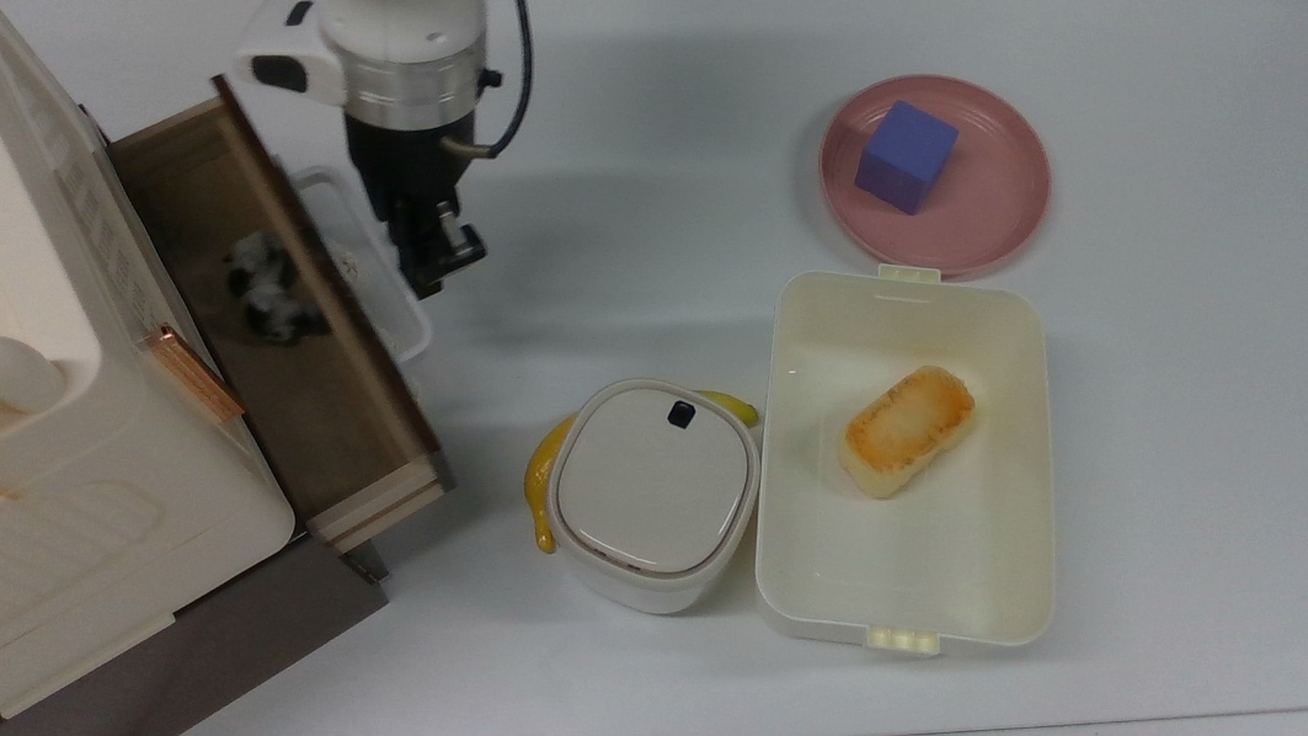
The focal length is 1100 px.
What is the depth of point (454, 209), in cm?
66.6
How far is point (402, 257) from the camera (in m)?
0.746
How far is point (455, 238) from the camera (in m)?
0.662
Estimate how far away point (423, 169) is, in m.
0.627
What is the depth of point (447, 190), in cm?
64.9
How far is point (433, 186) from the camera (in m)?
0.641
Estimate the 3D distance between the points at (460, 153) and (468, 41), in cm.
8.7
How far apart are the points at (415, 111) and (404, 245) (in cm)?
17.5
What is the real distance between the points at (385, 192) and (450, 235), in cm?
6.0
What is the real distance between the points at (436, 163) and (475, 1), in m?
0.104
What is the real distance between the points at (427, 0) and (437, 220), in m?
0.163
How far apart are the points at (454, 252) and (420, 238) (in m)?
0.048
